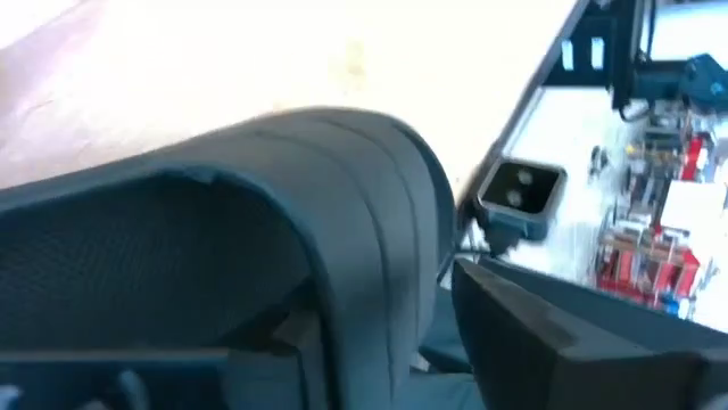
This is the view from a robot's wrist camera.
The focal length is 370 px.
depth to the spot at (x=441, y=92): 0.22 m
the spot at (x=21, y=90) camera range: 0.09 m
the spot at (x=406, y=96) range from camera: 0.20 m
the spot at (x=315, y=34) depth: 0.14 m
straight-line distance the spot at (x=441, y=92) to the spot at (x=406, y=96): 0.04 m
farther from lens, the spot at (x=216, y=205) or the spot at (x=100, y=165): The spot at (x=216, y=205)
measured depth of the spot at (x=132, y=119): 0.10 m
